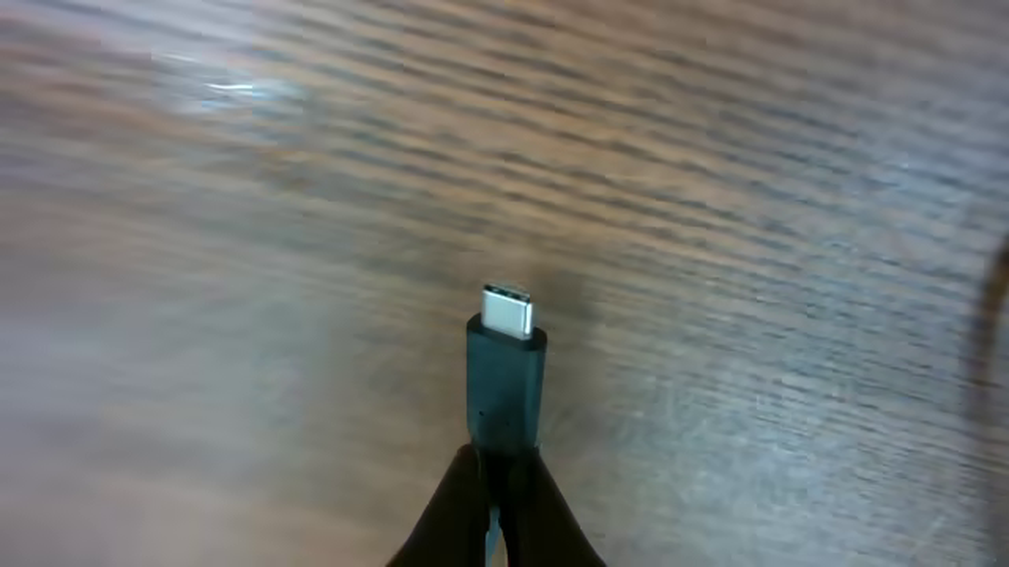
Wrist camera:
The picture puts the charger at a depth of 8cm.
